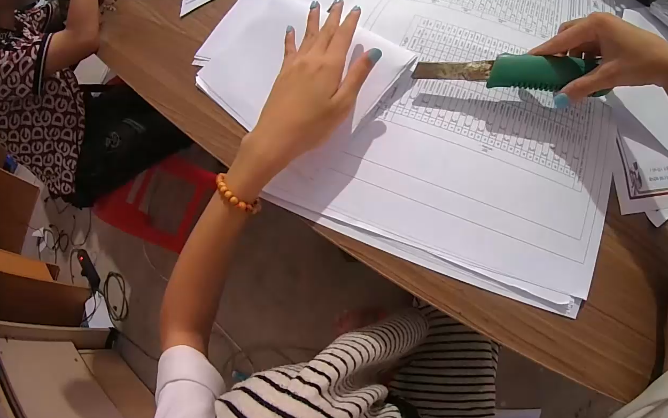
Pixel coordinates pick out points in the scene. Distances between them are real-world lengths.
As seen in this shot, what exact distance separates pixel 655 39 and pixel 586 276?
0.19m

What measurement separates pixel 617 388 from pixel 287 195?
1.117 feet

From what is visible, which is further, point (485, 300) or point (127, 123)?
point (127, 123)

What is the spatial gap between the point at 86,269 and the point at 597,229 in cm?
177.4

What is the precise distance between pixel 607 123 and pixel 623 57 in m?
0.10

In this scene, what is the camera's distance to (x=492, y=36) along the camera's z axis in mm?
265

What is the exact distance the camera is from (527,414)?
0.74m

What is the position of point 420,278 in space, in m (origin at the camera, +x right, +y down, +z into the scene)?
(0.064, 0.053, 0.241)

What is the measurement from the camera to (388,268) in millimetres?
250

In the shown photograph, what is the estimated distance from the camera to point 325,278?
1.03 meters

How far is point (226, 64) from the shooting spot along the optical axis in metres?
0.34

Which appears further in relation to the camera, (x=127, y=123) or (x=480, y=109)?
(x=127, y=123)

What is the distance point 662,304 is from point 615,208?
10.3 cm

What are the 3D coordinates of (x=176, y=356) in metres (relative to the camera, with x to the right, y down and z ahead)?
(-0.133, 0.123, 0.233)

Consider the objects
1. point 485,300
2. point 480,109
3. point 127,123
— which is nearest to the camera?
point 485,300

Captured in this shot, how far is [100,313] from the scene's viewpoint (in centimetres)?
110.5

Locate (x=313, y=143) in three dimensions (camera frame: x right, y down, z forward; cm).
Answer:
(-1.5, -4.8, 23.9)

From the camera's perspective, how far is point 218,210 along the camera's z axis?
9.81 inches

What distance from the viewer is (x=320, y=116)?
0.774ft

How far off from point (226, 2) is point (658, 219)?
1.866ft

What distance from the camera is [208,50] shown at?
356mm

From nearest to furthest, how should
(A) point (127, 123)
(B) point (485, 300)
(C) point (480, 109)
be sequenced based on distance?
(B) point (485, 300)
(C) point (480, 109)
(A) point (127, 123)
